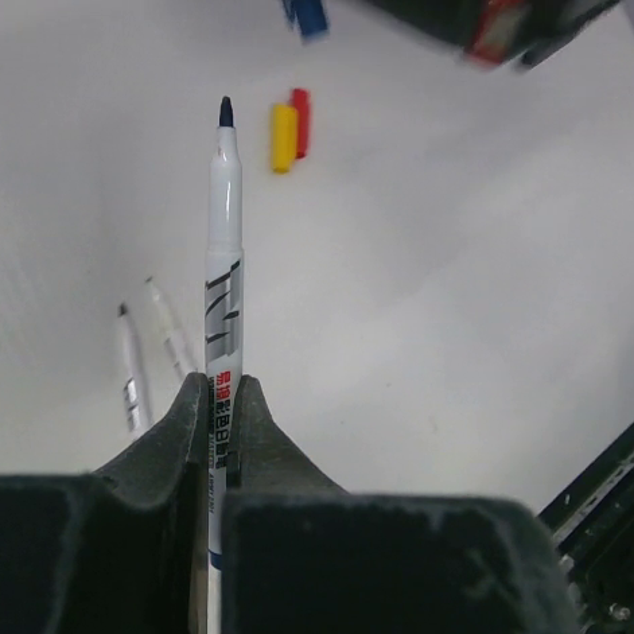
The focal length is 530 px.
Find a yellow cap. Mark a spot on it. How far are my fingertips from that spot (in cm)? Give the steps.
Where the fingertips would meet: pixel (254, 393), depth ≈ 14.9 cm
Yellow cap: pixel (283, 128), depth ≈ 31.1 cm
Ahead = object depth − fingertip depth = 31.1 − 14.9 = 16.2 cm
Right of the fingertips ≈ 1.8 cm
Down from the fingertips ≈ -13.6 cm
Total distance = √(ahead² + right² + down²) = √(16.2² + 1.8² + (-13.6)²) = 21.2 cm
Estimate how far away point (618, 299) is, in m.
0.42
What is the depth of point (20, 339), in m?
0.25
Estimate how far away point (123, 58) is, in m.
0.29
